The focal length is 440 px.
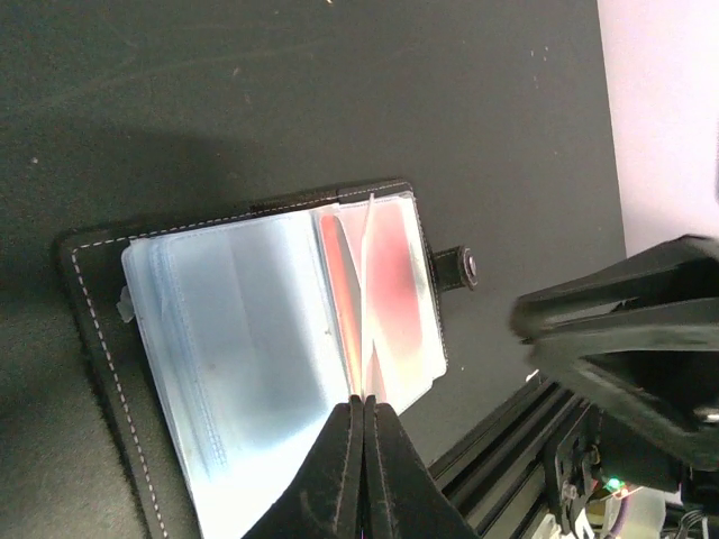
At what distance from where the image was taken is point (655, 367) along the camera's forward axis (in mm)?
173

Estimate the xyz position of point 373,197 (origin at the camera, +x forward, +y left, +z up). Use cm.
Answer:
(19.8, -0.6, 3.4)

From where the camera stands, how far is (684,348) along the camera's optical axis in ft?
0.468

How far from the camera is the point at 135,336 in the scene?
12.3cm

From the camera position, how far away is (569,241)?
1.292 feet

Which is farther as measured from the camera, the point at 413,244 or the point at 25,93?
the point at 413,244

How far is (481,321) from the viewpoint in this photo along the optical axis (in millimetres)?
267

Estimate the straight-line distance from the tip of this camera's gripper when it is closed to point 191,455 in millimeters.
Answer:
59

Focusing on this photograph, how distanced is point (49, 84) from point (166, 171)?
1.35 inches

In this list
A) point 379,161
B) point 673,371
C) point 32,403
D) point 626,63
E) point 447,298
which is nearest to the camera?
point 32,403

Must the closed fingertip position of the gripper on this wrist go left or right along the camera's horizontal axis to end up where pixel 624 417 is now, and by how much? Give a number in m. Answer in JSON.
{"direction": "right", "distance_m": 0.096}

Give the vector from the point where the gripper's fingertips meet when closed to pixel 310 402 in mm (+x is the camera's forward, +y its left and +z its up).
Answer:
(58, 18, -12)

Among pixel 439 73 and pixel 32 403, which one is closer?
pixel 32 403

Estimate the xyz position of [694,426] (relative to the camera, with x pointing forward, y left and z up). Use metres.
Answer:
(0.156, -0.119, -0.055)

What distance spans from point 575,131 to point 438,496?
45.7cm

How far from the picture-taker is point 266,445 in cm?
14.0

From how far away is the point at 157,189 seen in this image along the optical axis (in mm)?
130

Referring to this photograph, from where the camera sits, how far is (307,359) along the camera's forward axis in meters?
0.153

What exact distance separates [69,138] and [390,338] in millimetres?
134

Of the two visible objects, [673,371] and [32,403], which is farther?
[673,371]

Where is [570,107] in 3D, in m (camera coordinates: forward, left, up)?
(0.424, -0.203, 0.161)

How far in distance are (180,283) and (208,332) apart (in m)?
0.017

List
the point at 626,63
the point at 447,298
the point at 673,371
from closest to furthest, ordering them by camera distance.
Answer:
the point at 673,371, the point at 447,298, the point at 626,63

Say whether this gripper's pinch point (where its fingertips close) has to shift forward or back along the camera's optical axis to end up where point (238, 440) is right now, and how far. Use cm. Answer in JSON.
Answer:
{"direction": "forward", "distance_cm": 3.8}

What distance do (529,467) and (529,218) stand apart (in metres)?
0.180

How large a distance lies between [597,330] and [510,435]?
6.55 inches

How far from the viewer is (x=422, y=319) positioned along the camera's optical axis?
0.211m
